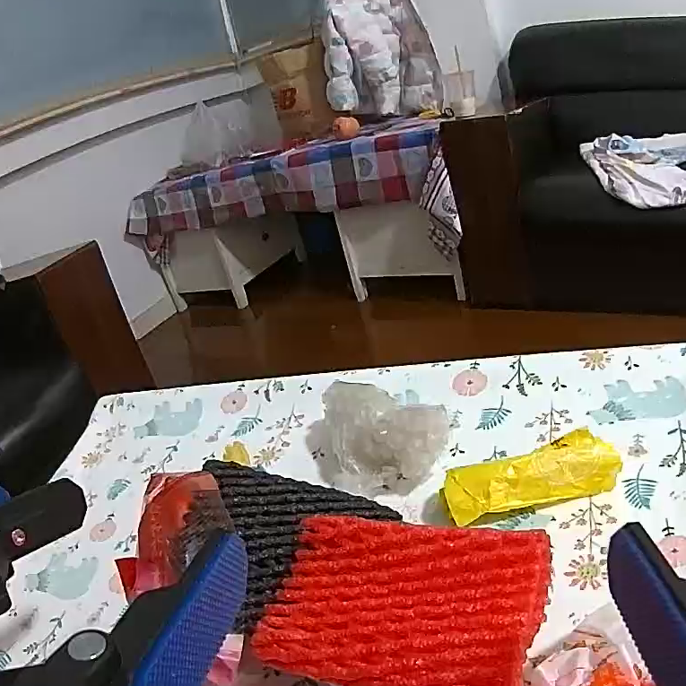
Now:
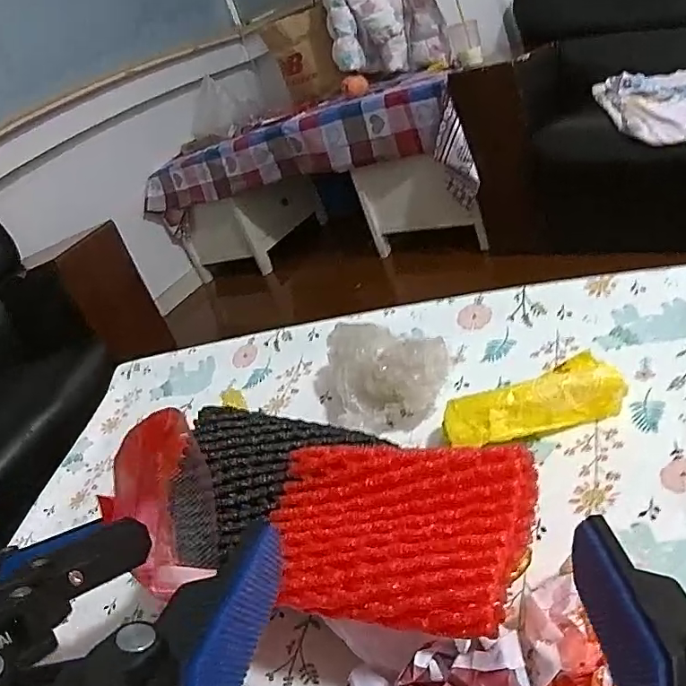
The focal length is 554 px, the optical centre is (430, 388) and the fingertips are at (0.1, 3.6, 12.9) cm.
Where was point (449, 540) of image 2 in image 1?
[470, 618]
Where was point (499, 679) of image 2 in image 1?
out of view
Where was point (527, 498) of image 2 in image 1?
[544, 580]
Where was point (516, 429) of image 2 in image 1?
[515, 501]
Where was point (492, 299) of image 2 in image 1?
[488, 366]
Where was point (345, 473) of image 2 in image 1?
[362, 546]
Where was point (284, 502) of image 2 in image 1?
[298, 570]
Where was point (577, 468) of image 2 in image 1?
[572, 541]
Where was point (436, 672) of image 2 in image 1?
out of view
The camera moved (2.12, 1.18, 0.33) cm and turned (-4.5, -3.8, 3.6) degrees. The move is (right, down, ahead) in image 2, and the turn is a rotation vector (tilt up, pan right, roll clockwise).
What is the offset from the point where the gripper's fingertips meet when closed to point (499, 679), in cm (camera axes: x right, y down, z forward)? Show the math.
Match in image 1: out of view, so can't triangulate
Depth by eye ≈ 14.3 cm
Right of the camera ≈ 2.0 cm
Down from the camera ≈ 8.4 cm
Offset = (right, down, depth) - fingertips = (2.0, 8.4, 14.3) - (0.1, 3.6, 12.9) = (1.9, 4.8, 1.4) cm
Between the fingers? no
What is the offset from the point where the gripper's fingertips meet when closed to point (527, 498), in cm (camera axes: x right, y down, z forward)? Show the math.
Match in image 1: (544, 580)
Lens distortion: too large to triangulate
Depth by eye ≈ 16.1 cm
Right of the camera = (x - centre x) × depth / focal length = (527 - 430) × 16.1 / 554 = 2.8 cm
Down from the camera = (y - centre y) × depth / focal length = (498 - 388) × 16.1 / 554 = 3.2 cm
Offset = (right, down, depth) - fingertips = (2.8, 3.2, 16.1) - (0.1, 3.6, 12.9) = (2.7, -0.4, 3.2) cm
Between the fingers? no
